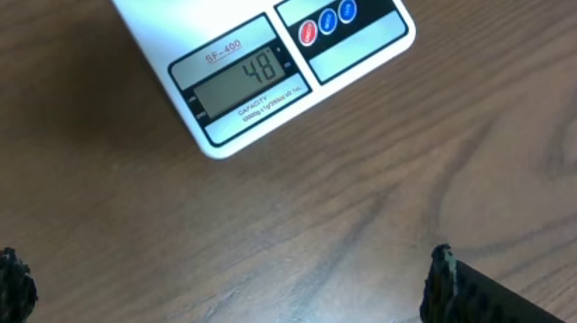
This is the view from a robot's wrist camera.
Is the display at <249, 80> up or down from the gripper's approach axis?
down
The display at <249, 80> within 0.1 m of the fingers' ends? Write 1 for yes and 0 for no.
0
